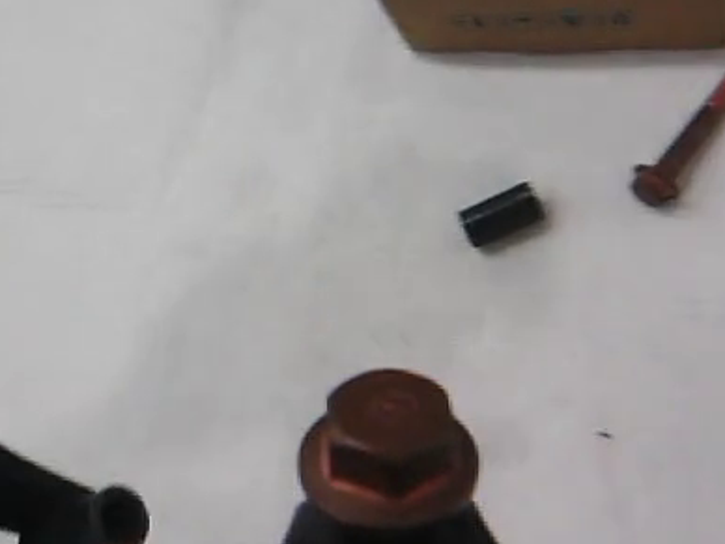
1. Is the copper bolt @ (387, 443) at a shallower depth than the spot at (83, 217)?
Yes
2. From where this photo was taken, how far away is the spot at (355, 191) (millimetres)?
450
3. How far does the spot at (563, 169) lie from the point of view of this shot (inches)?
16.2
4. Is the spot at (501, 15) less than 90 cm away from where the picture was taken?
Yes
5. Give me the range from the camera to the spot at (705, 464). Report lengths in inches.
13.3
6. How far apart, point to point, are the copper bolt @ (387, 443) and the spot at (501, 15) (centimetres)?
35.0
